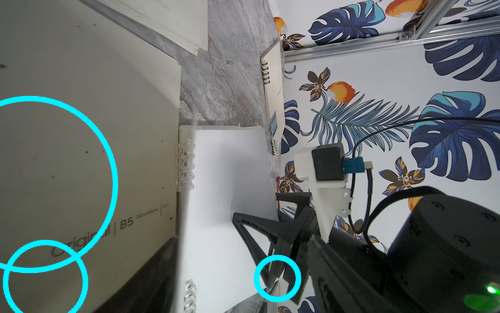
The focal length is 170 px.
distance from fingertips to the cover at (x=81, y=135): 11.1 centimetres
